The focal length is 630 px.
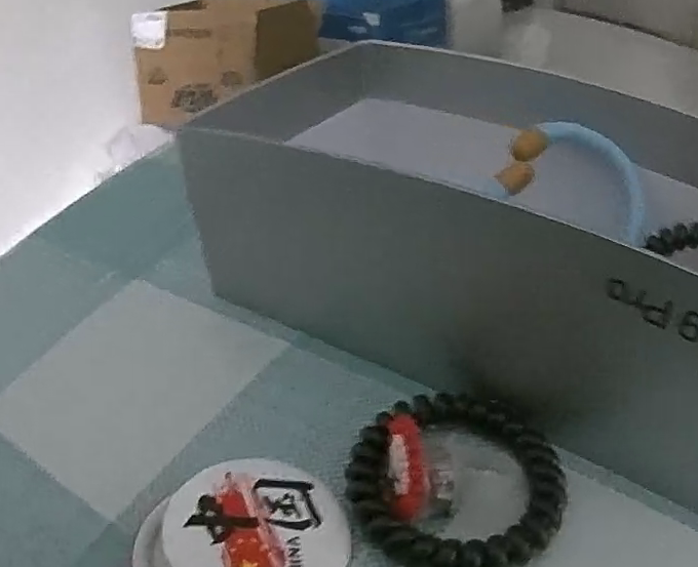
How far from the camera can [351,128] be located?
24.3cm

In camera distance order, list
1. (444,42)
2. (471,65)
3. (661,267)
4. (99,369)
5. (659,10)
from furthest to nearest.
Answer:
(659,10) → (444,42) → (471,65) → (99,369) → (661,267)

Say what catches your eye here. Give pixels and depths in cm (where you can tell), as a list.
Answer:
- grey box [469, 311]: 14.6 cm
- round badge [243, 552]: 12.2 cm
- blue bangle [592, 162]
- red-and-clear clip [413, 470]
- black bead bracelet [458, 497]

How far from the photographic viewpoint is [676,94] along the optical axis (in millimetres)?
1547

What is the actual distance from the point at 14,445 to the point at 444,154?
0.589 feet

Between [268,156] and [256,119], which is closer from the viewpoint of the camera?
[268,156]

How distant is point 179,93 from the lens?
98.7 centimetres

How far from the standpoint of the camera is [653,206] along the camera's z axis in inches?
7.57

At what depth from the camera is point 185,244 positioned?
0.780 ft

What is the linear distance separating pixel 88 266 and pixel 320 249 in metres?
0.115

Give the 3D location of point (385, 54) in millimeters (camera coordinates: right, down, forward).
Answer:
(12, -89, 231)

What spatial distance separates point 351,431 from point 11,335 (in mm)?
133

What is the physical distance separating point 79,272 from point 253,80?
749mm

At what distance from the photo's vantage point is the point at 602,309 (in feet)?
0.401

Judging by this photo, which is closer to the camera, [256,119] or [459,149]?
[256,119]

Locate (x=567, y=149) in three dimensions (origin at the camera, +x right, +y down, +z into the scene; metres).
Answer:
(0.072, -0.050, 0.207)

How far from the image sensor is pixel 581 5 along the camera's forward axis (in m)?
2.196

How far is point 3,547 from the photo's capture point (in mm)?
137
